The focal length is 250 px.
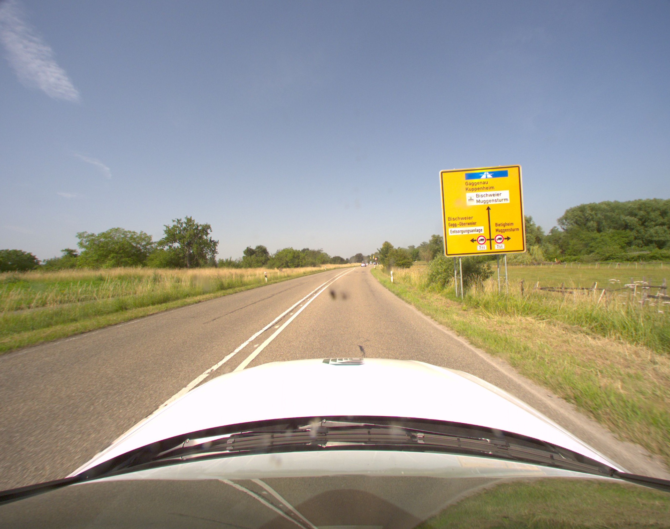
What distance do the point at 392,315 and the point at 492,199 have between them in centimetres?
639

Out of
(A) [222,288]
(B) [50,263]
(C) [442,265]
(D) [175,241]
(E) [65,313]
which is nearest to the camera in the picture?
(E) [65,313]

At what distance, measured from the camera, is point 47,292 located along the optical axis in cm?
1458

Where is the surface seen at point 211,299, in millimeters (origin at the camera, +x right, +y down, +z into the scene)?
(-5836, 1619, 11375)

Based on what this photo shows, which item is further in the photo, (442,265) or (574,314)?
(442,265)

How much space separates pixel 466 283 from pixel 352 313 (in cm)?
733

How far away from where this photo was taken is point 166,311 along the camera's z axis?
8.60 metres

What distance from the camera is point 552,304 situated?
299 inches

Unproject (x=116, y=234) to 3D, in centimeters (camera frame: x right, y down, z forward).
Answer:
(-3689, -469, 4152)

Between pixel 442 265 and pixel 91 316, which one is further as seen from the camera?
pixel 442 265

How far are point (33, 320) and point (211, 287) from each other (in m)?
8.63

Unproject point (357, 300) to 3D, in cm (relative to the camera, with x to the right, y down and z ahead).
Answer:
(77, 159, 1084)

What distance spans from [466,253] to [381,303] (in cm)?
384

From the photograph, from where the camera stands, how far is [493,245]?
387 inches

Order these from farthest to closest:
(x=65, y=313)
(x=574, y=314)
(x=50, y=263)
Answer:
(x=50, y=263) → (x=65, y=313) → (x=574, y=314)

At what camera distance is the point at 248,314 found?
7.87 metres

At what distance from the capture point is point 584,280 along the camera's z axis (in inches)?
1119

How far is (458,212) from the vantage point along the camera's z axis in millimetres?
9913

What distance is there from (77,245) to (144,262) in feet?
30.9

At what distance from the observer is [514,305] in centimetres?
770

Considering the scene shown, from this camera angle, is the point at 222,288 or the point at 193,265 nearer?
the point at 222,288

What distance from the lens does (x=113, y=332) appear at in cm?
607

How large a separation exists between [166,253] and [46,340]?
40.1 meters
